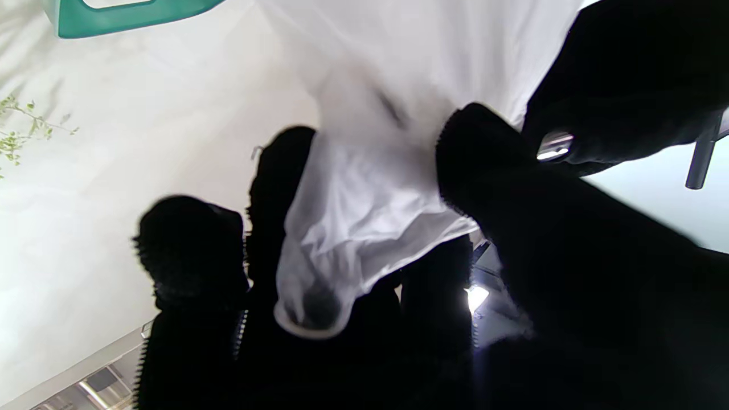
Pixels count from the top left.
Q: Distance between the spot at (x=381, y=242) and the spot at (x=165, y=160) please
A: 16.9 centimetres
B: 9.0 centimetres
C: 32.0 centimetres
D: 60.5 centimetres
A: D
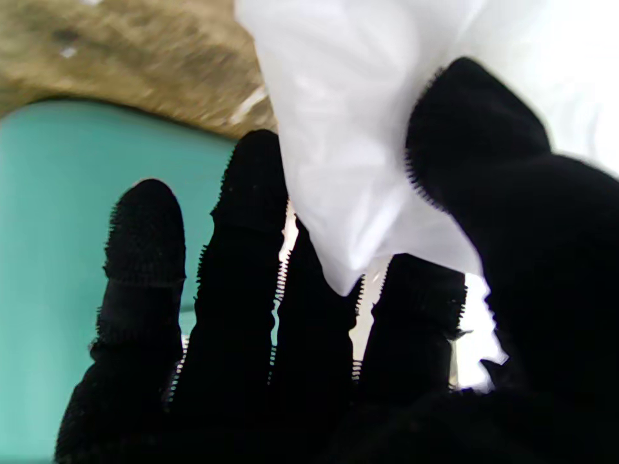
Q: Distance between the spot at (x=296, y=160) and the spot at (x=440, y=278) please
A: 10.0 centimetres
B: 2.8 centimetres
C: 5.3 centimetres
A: C
